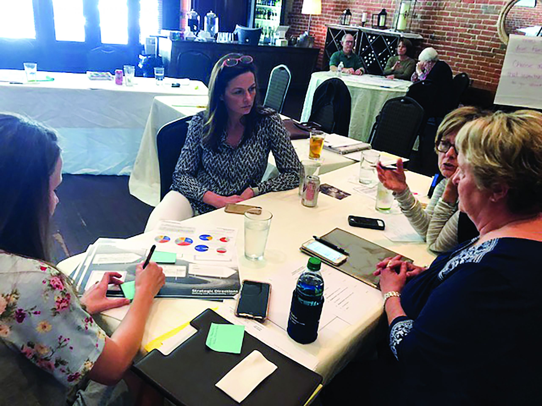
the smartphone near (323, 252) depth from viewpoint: 1.59m
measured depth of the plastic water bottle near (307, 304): 1.24m
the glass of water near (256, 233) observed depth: 1.51m
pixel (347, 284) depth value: 1.48m
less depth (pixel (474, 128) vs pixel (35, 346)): Pixel (35, 346)
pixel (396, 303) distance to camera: 1.39m
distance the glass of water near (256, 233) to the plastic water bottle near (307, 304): 0.33m
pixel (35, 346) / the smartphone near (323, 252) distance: 0.78m
